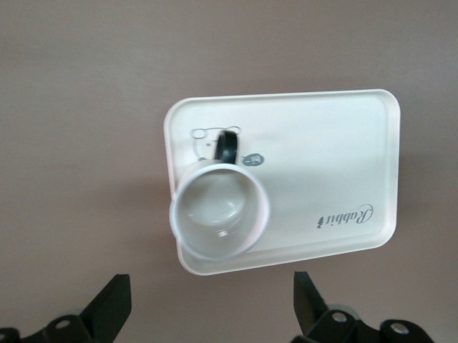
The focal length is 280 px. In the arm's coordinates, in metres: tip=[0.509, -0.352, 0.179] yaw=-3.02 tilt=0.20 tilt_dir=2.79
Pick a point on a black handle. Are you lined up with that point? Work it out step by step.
Black handle: pixel (227, 141)
Where the gripper would land: (196, 200)
Error right in the image ≈ 0.031 m
Error up in the image ≈ 0.074 m
Image right, in the arm's axes = (cos(yaw), sin(yaw)) = (cos(-3.02), sin(-3.02)) = (-0.993, -0.121)
Image up, in the arm's axes = (-sin(yaw), cos(yaw)) = (0.121, -0.993)
Move = error right × image right + error up × image up = 0.031 × (-0.993, -0.121) + 0.074 × (0.121, -0.993) = (-0.022, -0.077) m
Target = tip + move = (0.509, -0.352) + (-0.022, -0.077) = (0.487, -0.429) m
Distance to move = √((-0.022)² + (-0.077)²) = 0.080 m
Lined up (within 0.02 m)? 0.080 ≥ 0.02, so no
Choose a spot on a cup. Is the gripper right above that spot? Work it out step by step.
Cup: pixel (220, 207)
Where the gripper would land: (196, 200)
Error right in the image ≈ 0.029 m
Error up in the image ≈ -0.012 m
Image right, in the arm's axes = (cos(yaw), sin(yaw)) = (cos(-3.02), sin(-3.02)) = (-0.993, -0.121)
Image up, in the arm's axes = (-sin(yaw), cos(yaw)) = (0.121, -0.993)
Move = error right × image right + error up × image up = 0.029 × (-0.993, -0.121) + (-0.012) × (0.121, -0.993) = (-0.030, 0.008) m
Target = tip + move = (0.509, -0.352) + (-0.030, 0.008) = (0.479, -0.344) m
Distance to move = √((-0.030)² + 0.008²) = 0.031 m
Lined up (within 0.02 m)? 0.031 ≥ 0.02, so no
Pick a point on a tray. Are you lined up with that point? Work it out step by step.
Tray: pixel (322, 149)
Where the gripper would land: (196, 200)
Error right in the image ≈ 0.167 m
Error up in the image ≈ 0.055 m
Image right, in the arm's axes = (cos(yaw), sin(yaw)) = (cos(-3.02), sin(-3.02)) = (-0.993, -0.121)
Image up, in the arm's axes = (-sin(yaw), cos(yaw)) = (0.121, -0.993)
Move = error right × image right + error up × image up = 0.167 × (-0.993, -0.121) + 0.055 × (0.121, -0.993) = (-0.159, -0.075) m
Target = tip + move = (0.509, -0.352) + (-0.159, -0.075) = (0.350, -0.427) m
Distance to move = √((-0.159)² + (-0.075)²) = 0.176 m
Lined up (within 0.02 m)? 0.176 ≥ 0.02, so no
